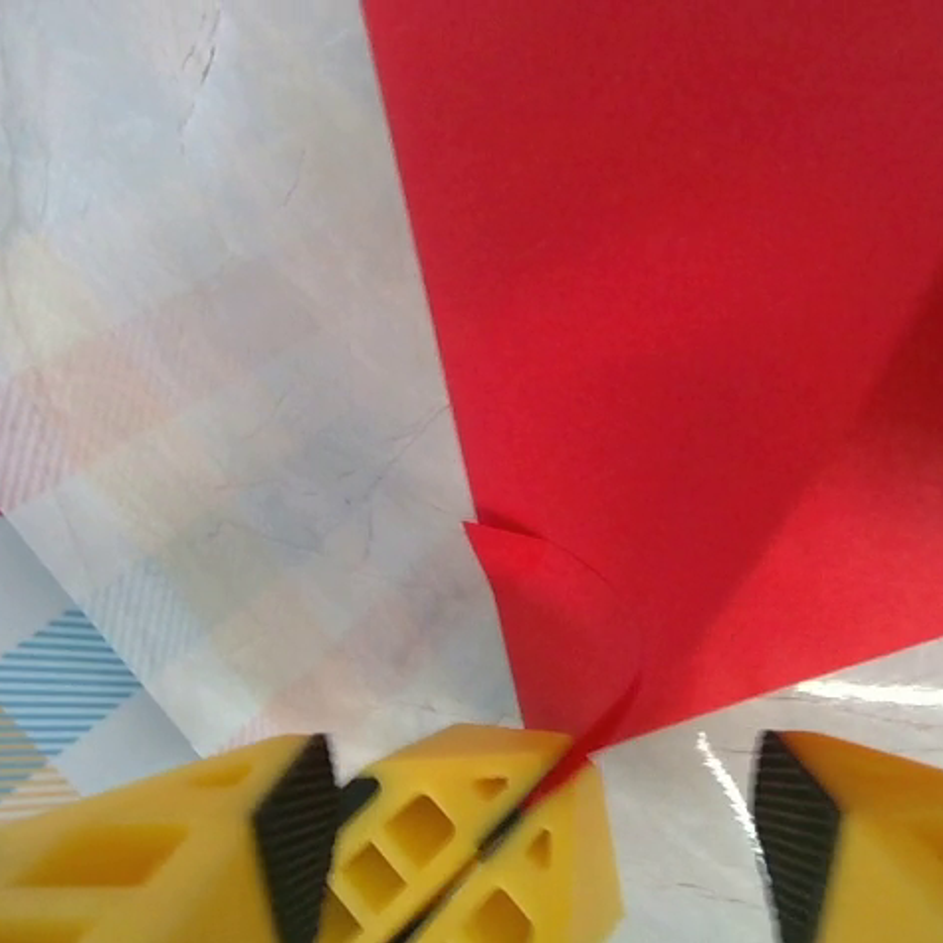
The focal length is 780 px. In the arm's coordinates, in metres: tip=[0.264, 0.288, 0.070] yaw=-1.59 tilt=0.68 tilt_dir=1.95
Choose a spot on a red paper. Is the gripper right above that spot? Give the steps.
Red paper: at (753, 252)
Spot straight below the gripper: (754, 501)
Gap right in the image ≈ -0.008 m
Gap up in the image ≈ 0.042 m
Image right, in the arm's axes = (cos(yaw), sin(yaw)) = (cos(-1.59), sin(-1.59)) = (-0.019, -1.000)
Image up, in the arm's axes = (-sin(yaw), cos(yaw)) = (1.000, -0.019)
Move = gap right · image right + gap up · image up = -0.008 · (-0.019, -1.000) + 0.042 · (1.000, -0.019) = (0.042, 0.007) m
Goal = tip + move = (0.264, 0.288) + (0.042, 0.007) = (0.306, 0.295) m
Length of the move = √(0.042² + 0.007²) = 0.043 m
Lined up (within 0.02 m)? 0.043 ≥ 0.02, so no
